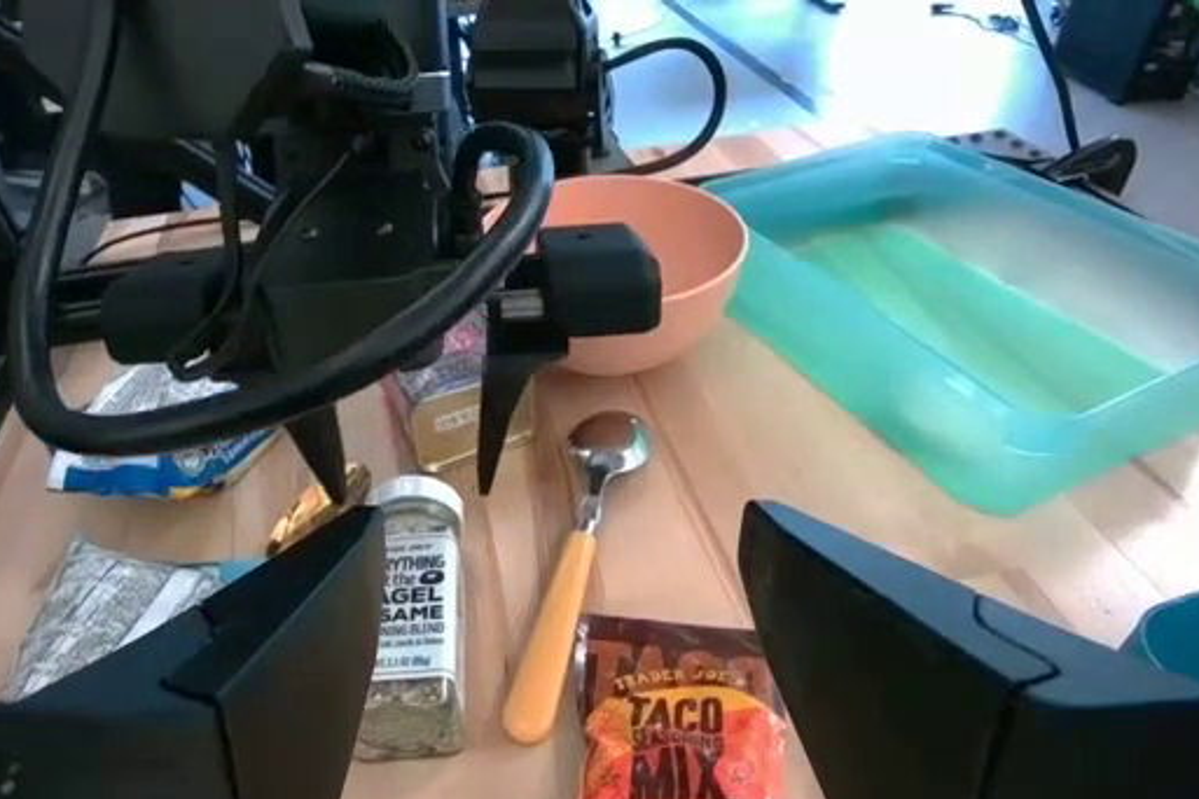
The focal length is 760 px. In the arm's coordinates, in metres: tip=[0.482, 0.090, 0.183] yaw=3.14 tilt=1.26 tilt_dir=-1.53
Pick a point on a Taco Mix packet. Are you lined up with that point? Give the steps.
Taco Mix packet: pixel (683, 737)
Going straight down, the gripper lands: below the picture
Error right in the picture ≈ 0.027 m
Error up in the picture ≈ 0.061 m
Picture right, in the arm's axes = (cos(yaw), sin(yaw)) = (cos(3.14), sin(3.14)) = (-1.000, 0.002)
Picture up, in the arm's axes = (-sin(yaw), cos(yaw)) = (-0.002, -1.000)
Move = error right × picture right + error up × picture up = 0.027 × (-1.000, 0.002) + 0.061 × (-0.002, -1.000) = (-0.027, -0.061) m
Goal = tip + move = (0.482, 0.090) + (-0.027, -0.061) = (0.455, 0.029) m
Distance to move = √((-0.027)² + (-0.061)²) = 0.067 m
Lined up (within 0.02 m)? 0.067 ≥ 0.02, so no
